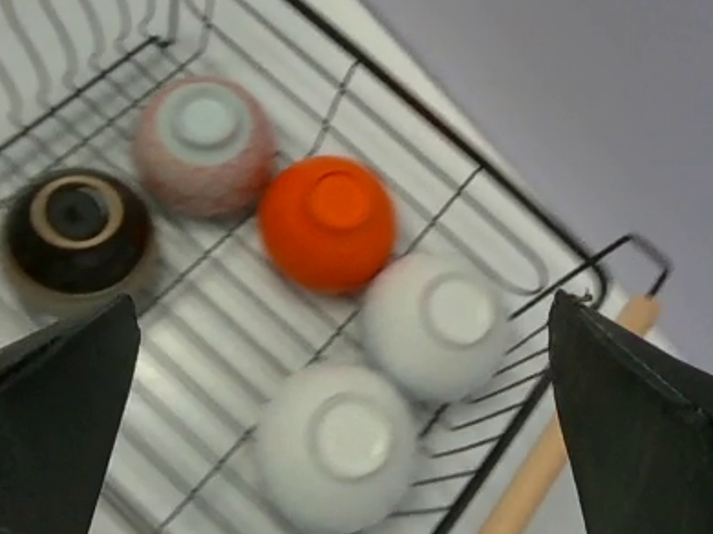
Input: Suppose the image is cut in two down the middle and only the right piece is saved. Is the part of the pinkish bowl @ (207,143) in the saved piece?
Output: no
Input: Which side should I shove the dark bowl @ (79,231) from, left or right, so it slides out of the frame across the closer side edge?
Output: right
Input: Which side edge of the image is the dark bowl @ (79,231) close to, right or left?
Output: left
